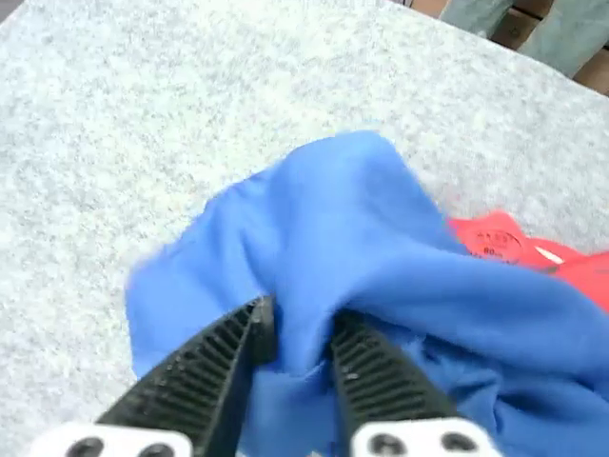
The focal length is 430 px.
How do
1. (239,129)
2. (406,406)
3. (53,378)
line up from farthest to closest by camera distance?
(239,129)
(53,378)
(406,406)

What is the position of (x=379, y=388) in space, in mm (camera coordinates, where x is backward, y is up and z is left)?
(-88, -33, -17)

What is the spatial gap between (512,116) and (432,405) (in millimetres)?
271

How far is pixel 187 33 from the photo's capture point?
1.044 feet

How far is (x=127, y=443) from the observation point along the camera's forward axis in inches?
2.74

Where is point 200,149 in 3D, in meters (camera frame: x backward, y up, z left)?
(-0.293, 0.051, 0.063)

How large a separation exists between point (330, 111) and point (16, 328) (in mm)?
242

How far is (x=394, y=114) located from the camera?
0.984 feet

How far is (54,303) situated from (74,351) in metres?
0.033

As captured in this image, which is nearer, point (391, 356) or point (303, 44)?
point (391, 356)

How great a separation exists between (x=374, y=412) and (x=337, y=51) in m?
0.282

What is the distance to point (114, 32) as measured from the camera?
1.046 ft

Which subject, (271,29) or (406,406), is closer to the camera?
(406,406)

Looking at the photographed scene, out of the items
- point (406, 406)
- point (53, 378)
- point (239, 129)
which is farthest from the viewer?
point (239, 129)

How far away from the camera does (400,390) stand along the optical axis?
0.087 metres

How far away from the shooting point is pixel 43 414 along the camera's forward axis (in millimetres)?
248

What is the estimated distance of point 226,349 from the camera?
0.337 ft

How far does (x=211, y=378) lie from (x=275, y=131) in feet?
0.739

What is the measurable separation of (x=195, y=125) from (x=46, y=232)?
118 millimetres

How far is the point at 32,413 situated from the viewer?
0.248 meters

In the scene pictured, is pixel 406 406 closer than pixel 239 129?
Yes

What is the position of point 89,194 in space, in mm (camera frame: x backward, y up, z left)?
(-284, 20, 133)

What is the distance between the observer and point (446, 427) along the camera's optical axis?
0.241 feet
